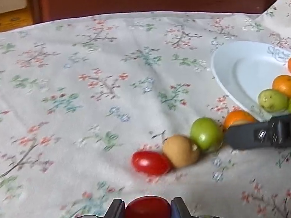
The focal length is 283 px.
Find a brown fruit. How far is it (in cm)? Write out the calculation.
Pixel: (179, 150)
Edges: (169, 137), (192, 164)
Span in pixels = √((192 − 169)² + (164 − 137)²) = 35 px
True span ≈ 2.9 cm
Depth = focal length × true span ÷ span in pixels = 283 × 2.9 ÷ 35 = 23.4 cm
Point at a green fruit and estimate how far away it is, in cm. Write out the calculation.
Pixel: (205, 132)
Edges: (194, 121), (219, 147)
Span in pixels = √((219 − 194)² + (147 − 121)²) = 36 px
True span ≈ 3.2 cm
Depth = focal length × true span ÷ span in pixels = 283 × 3.2 ÷ 36 = 25.2 cm
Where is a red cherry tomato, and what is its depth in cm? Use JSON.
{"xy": [148, 213], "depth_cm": 14.4}
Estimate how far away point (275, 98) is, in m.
0.284
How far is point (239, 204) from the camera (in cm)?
22.0
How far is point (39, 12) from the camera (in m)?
0.367
